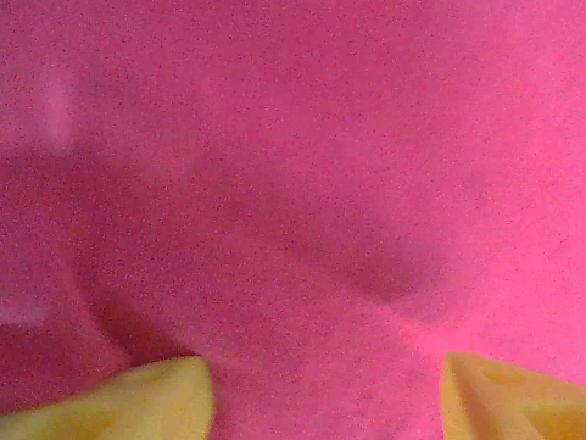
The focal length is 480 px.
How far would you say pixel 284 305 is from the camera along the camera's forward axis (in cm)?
9.3

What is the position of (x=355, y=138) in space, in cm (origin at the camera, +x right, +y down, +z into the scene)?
(1.2, -1.6, 9.0)

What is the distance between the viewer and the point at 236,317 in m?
0.089

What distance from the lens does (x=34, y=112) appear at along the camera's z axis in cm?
6.8

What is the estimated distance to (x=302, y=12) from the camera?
0.080 metres

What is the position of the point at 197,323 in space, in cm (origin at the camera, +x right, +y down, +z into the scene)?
(-1.7, 1.8, 8.7)

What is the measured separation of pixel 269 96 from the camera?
82 mm

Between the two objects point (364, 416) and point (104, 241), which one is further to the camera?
point (364, 416)

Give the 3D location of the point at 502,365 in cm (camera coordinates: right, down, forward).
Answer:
(3.6, 2.5, 8.2)

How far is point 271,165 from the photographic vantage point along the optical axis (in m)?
0.085

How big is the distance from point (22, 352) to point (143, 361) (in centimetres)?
1.9

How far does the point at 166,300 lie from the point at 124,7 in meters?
0.047

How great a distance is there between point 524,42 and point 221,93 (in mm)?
68

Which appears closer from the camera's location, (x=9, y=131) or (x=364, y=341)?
(x=9, y=131)

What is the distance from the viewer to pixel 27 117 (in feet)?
0.224

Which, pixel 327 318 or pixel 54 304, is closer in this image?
pixel 54 304

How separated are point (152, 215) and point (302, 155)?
2.8 centimetres

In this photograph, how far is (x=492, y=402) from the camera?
7.0 centimetres

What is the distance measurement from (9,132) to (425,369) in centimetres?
9.9

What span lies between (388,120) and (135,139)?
0.153 feet

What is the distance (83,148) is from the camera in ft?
0.237
